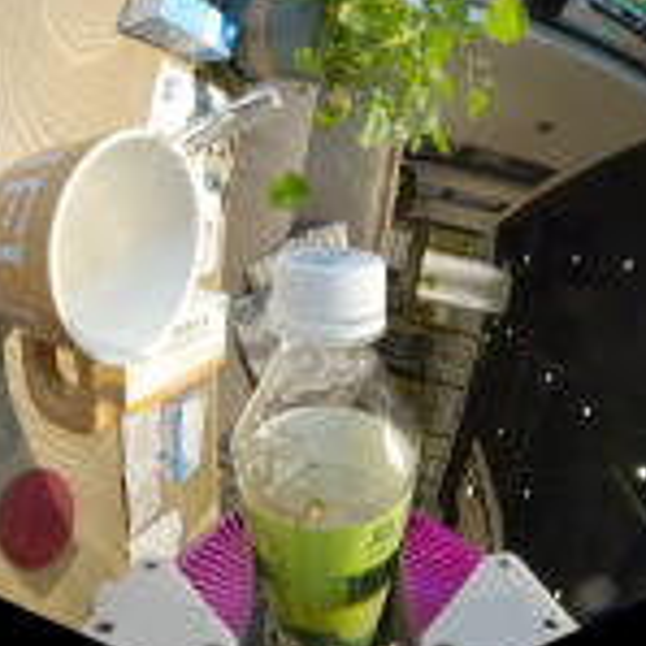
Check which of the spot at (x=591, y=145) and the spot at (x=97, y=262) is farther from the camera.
the spot at (x=591, y=145)
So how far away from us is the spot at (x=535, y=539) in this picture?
2.9 meters
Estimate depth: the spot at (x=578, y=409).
2.7 meters
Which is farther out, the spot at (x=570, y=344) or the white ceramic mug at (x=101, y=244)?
the spot at (x=570, y=344)
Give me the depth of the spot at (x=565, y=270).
3.3 meters
